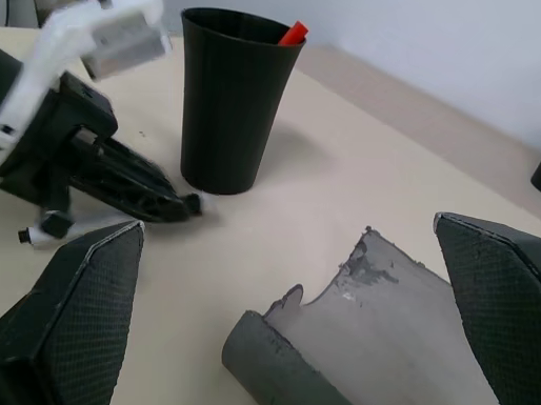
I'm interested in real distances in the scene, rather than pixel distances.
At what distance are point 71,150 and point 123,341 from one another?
15.2 cm

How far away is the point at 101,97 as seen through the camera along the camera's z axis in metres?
0.226

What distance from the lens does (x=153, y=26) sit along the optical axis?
19.7cm

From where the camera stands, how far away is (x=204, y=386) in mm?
181

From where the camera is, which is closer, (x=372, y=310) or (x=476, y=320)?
(x=476, y=320)

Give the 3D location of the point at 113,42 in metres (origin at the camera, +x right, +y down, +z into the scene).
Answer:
(-0.074, -0.075, 0.192)

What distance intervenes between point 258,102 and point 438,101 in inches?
19.73

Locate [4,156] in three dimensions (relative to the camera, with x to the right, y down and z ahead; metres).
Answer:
(-0.125, -0.022, 0.188)

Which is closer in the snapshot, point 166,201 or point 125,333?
point 125,333

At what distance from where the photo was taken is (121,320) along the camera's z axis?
0.277 ft

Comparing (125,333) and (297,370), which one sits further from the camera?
(297,370)

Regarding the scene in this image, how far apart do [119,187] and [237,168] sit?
0.321ft

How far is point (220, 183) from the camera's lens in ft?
1.011

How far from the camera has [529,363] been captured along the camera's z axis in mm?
70

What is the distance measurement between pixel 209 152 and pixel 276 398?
177mm

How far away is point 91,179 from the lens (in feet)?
0.724

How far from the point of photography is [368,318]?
0.232m

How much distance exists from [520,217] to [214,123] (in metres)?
0.300

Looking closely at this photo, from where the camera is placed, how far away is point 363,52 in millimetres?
764

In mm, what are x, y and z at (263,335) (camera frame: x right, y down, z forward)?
(-3, 55, 172)

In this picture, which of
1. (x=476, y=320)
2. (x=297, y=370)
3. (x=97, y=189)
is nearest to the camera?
(x=476, y=320)

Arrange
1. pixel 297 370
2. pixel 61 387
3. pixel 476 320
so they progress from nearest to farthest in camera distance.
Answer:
pixel 61 387
pixel 476 320
pixel 297 370

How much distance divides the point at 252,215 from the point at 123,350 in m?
0.215
